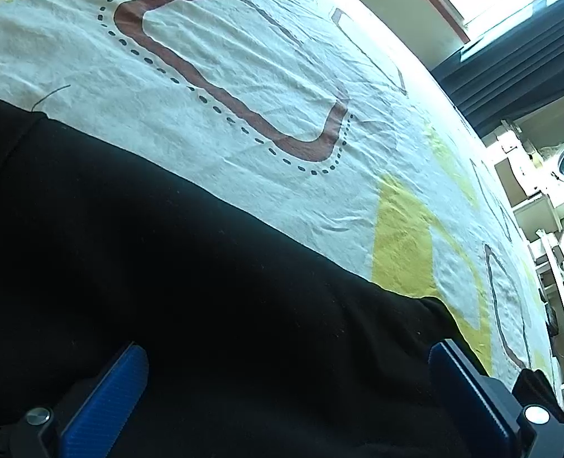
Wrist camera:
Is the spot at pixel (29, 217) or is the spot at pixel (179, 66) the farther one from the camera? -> The spot at pixel (179, 66)
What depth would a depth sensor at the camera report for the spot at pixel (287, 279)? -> ~5.8 inches
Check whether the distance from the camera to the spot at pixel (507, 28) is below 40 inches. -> No
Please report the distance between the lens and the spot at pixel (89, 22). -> ~6.6 inches
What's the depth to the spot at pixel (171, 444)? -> ~4.2 inches
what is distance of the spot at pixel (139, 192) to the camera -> ~4.8 inches
